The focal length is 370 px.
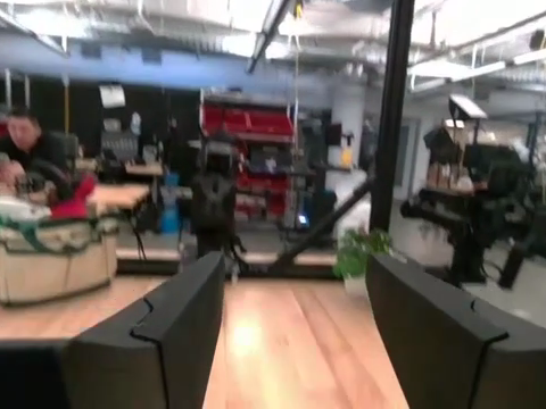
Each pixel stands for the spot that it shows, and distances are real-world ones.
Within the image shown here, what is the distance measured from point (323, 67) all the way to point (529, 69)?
287.3 centimetres

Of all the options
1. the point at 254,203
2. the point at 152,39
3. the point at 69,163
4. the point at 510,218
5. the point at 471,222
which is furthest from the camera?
the point at 152,39

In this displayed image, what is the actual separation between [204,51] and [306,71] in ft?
4.70

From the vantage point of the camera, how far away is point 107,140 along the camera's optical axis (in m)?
4.73

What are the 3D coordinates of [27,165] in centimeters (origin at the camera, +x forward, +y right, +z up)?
(250.9, -171.1, 27.3)

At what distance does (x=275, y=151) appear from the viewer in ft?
15.86

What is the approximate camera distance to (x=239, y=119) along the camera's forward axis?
480.3 cm

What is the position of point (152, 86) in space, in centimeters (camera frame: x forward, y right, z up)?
(480.3, -158.1, 154.7)

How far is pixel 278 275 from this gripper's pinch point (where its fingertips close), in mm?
698

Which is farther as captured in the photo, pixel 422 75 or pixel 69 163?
pixel 422 75

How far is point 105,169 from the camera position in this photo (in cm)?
252.1

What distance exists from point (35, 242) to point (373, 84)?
5441mm

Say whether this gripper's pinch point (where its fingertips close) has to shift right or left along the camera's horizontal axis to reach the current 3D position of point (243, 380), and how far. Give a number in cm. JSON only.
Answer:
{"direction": "left", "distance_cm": 4.3}

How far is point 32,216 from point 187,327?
0.61 meters

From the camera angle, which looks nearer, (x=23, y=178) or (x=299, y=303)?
(x=299, y=303)

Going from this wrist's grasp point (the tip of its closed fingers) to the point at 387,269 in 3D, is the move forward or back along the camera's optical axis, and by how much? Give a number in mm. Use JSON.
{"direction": "back", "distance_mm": 19}

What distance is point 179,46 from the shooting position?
4878 mm

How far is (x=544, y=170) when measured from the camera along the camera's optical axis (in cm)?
519.2

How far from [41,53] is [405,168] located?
5.54 metres

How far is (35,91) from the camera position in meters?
4.49

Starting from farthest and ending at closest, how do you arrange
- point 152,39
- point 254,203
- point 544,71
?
point 544,71, point 152,39, point 254,203

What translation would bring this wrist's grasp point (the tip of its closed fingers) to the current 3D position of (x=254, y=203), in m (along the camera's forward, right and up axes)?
(0.525, -0.040, 0.021)

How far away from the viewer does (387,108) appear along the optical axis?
0.77 m

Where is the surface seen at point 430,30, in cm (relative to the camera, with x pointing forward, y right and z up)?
(479.6, 203.7, 226.1)

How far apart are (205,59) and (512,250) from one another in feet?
16.03

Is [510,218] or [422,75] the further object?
[422,75]

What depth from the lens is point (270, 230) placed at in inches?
196.32
